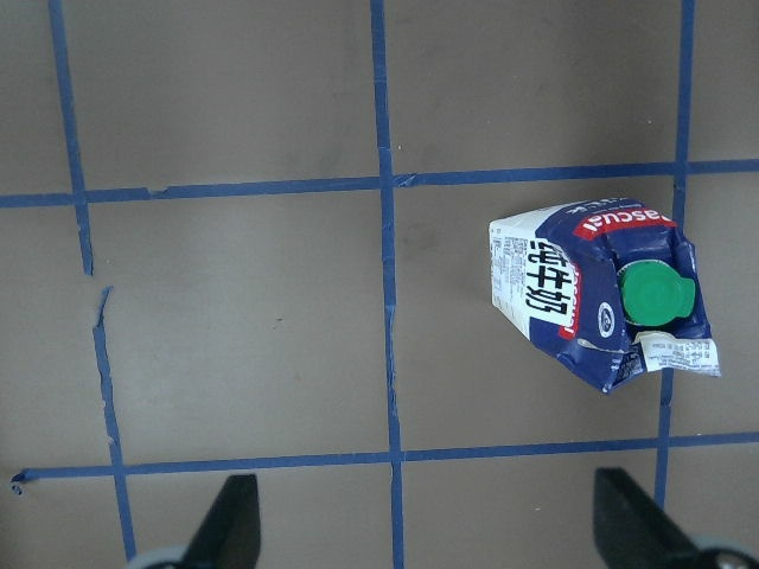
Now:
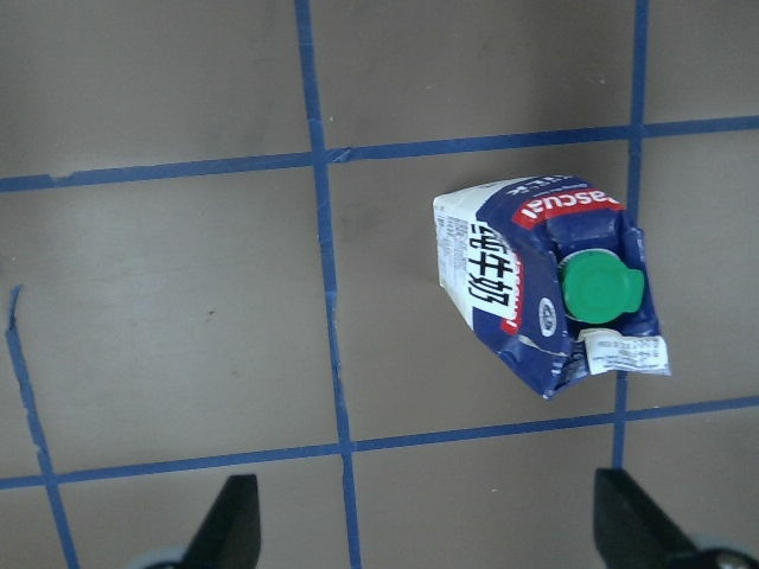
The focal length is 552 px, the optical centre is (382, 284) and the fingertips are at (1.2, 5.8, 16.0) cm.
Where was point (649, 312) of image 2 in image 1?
[700, 317]
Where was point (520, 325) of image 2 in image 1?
[577, 330]
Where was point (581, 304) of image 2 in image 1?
[638, 308]
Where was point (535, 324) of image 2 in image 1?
[594, 327]
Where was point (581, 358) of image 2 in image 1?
[638, 357]
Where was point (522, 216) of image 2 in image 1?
[583, 229]
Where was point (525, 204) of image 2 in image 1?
[586, 219]
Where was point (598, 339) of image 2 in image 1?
[653, 341]
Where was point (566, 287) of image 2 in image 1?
[624, 292]
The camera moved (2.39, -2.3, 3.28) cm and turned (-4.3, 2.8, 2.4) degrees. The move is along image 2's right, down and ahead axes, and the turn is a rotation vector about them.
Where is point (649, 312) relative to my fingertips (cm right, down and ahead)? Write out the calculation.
In image 1: (700, 317)
Lens distortion: small
Without the rotation = (700, 317) rotated by (4.3, -2.8, -2.4) degrees = (665, 263)
Shift in y = 263 - 312 = -49 px
Pixels from centre = 263 - 284 = -21 px
Depth = (focal length * move down - pixels from centre * move ahead) / shift = (552 * (-2.3) - (-21) * 3.28) / (-49) = (-1269.6 - (-68.88)) / (-49) = -1200.72 / (-49) = 24.5 cm
Right of the camera = (x - centre x) * depth / focal length = (649 - 382) * 24.5 / 552 = 11.9 cm
Down from the camera = (y - centre y) * depth / focal length = (312 - 284) * 24.5 / 552 = 1.2 cm
Offset = (right, down, depth) - fingertips = (11.9, 1.2, 24.5) - (1.2, 5.8, 16.0) = (10.7, -4.6, 8.5) cm
Between the fingers? no
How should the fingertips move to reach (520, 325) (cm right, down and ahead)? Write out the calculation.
In image 1: (577, 330)
Lens distortion: small
Without the rotation = (577, 330) rotated by (4.3, -2.8, -2.4) degrees = (547, 281)
Shift in y = 281 - 325 = -44 px
Pixels from centre = 281 - 284 = -3 px
Depth = (focal length * move down - pixels from centre * move ahead) / shift = (552 * (-2.3) - (-3) * 3.28) / (-44) = (-1269.6 - (-9.84)) / (-44) = -1259.76 / (-44) = 28.6 cm
Right of the camera = (x - centre x) * depth / focal length = (520 - 382) * 28.6 / 552 = 7.2 cm
Down from the camera = (y - centre y) * depth / focal length = (325 - 284) * 28.6 / 552 = 2.1 cm
Offset = (right, down, depth) - fingertips = (7.2, 2.1, 28.6) - (1.2, 5.8, 16.0) = (6.0, -3.7, 12.6) cm
Between the fingers? no
